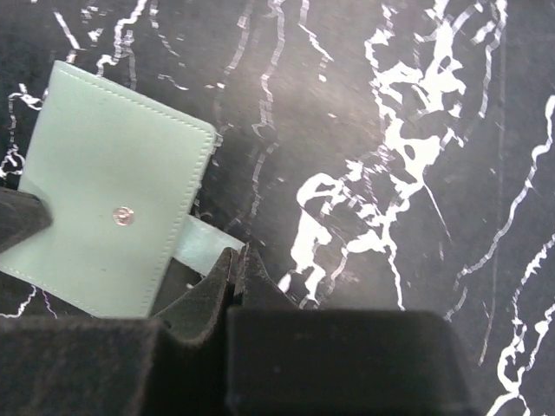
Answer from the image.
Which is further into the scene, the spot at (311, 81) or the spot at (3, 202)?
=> The spot at (311, 81) is farther.
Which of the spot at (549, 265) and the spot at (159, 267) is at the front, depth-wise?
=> the spot at (159, 267)
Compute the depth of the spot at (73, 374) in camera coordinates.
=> About 29 mm from the camera.
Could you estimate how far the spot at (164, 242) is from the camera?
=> It's roughly 167 mm from the lens.
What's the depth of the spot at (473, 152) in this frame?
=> Around 191 mm.
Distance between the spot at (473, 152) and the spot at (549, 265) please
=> Roughly 77 mm.
